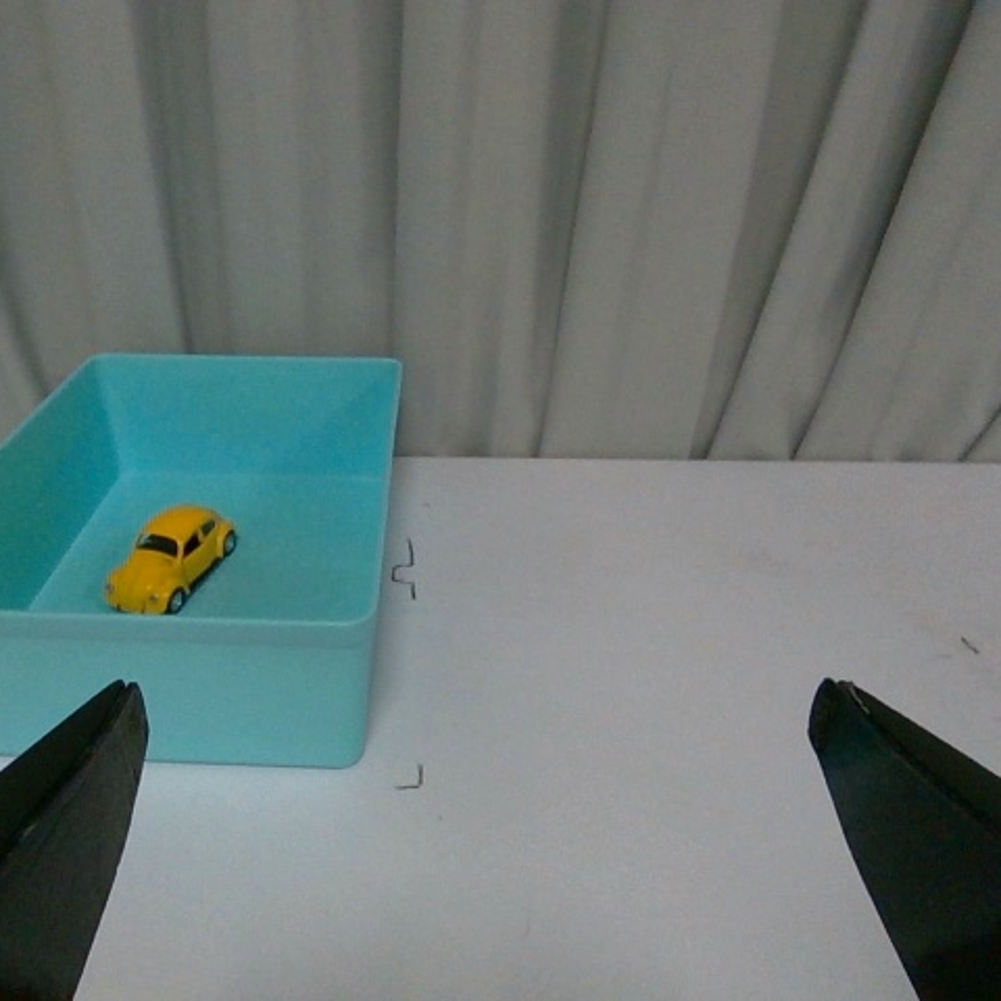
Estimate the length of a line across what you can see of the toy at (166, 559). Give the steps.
Physical size ≈ 4.7 cm
Edge pixels: (137, 534), (195, 585)
Apparent size = √((195 − 137)² + (585 − 534)²) = 77 px
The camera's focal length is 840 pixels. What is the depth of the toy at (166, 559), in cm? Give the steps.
Distance = focal length × physical size / apparent size = 840 × 4.7 / 77 = 51.3 cm
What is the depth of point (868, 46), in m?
0.48
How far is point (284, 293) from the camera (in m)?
0.59
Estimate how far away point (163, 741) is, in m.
0.41
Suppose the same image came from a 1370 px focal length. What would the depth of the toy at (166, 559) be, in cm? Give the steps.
Distance = focal length × physical size / apparent size = 1370 × 4.7 / 77 = 83.6 cm
